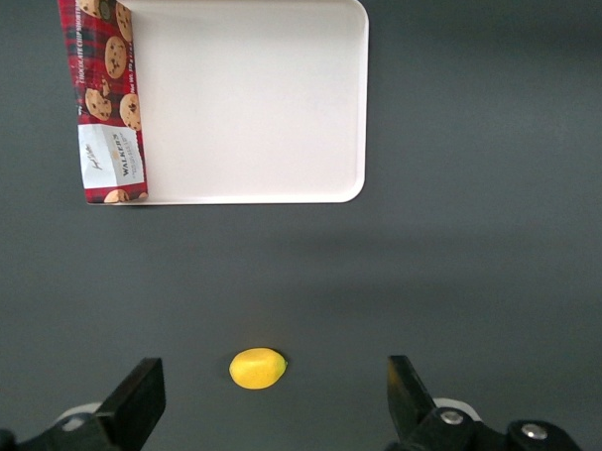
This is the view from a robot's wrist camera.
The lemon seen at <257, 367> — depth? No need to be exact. 560 mm
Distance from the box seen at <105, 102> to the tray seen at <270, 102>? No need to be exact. 203 mm
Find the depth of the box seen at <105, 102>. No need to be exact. 461 mm
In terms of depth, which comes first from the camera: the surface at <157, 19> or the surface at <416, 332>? The surface at <157, 19>
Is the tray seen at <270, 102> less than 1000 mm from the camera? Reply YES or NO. YES
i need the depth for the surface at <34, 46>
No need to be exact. 500 mm
